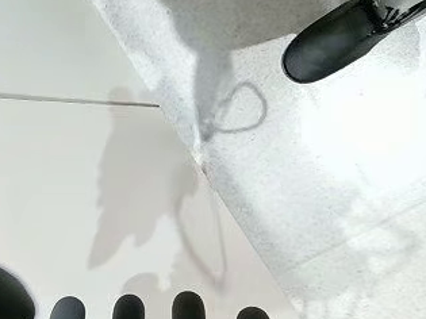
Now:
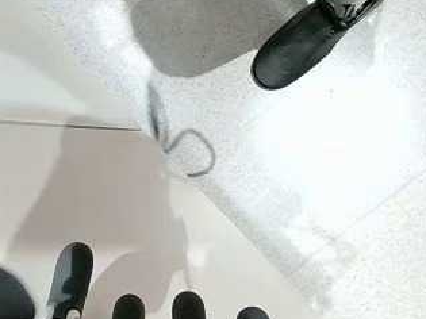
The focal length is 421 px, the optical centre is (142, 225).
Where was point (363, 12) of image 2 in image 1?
[409, 16]
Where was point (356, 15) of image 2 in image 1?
[401, 18]
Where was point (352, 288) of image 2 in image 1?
[342, 297]
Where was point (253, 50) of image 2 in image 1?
[288, 37]
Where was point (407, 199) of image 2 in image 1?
[417, 219]
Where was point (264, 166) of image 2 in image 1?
[277, 161]
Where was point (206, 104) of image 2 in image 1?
[229, 87]
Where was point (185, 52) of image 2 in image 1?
[218, 28]
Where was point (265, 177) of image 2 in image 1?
[276, 173]
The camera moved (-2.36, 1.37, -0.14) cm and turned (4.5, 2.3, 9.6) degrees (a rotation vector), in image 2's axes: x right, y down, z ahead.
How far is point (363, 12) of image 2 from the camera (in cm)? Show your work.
In image 1: (409, 16)
Lens distortion: too large to triangulate
Depth by eye: about 51.2 cm
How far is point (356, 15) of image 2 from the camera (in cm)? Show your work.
In image 1: (401, 18)
Lens distortion: too large to triangulate
Depth by eye: about 50.8 cm
